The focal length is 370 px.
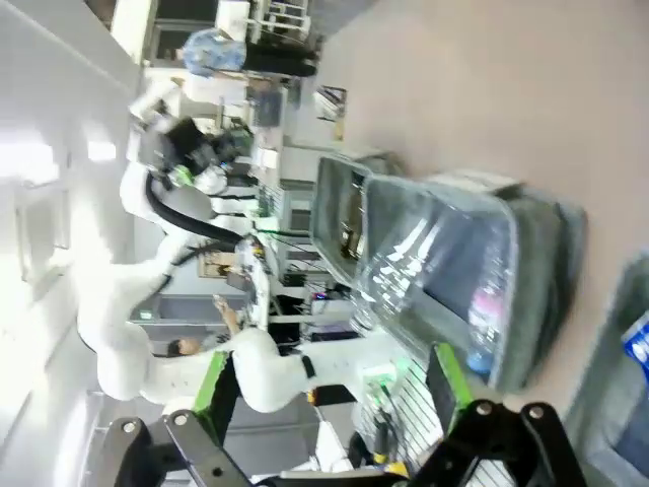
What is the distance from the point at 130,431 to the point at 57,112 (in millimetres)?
3419

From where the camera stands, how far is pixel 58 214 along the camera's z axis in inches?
101.23

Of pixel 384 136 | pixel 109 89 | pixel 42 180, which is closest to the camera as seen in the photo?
pixel 384 136

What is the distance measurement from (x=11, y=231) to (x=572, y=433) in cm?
284.1

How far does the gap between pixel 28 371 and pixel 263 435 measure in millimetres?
2721

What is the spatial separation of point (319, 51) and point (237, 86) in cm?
106.2

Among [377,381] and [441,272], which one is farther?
[377,381]

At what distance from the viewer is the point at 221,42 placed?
11.053 ft

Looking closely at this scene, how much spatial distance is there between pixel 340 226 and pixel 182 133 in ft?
1.58

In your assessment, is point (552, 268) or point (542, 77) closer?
point (552, 268)

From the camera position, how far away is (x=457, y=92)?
0.48 m

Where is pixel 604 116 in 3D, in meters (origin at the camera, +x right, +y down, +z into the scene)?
(0.272, -0.131, 0.263)

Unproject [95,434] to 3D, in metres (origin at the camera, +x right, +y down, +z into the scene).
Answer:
(-2.454, 1.974, 3.032)

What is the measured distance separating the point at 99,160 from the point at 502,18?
4435 millimetres

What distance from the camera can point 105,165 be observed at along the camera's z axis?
3883 millimetres

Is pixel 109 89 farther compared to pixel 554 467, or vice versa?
pixel 109 89

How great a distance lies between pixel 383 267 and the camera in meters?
0.51

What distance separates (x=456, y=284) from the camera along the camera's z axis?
1.609ft

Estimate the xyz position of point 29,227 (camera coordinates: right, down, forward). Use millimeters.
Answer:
(-2176, -170, 2077)

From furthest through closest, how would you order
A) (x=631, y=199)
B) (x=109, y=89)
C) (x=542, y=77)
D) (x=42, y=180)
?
1. (x=109, y=89)
2. (x=42, y=180)
3. (x=542, y=77)
4. (x=631, y=199)

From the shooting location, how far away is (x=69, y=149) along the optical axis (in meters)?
2.76

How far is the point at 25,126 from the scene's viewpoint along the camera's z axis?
1.89 metres

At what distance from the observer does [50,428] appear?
223.2cm
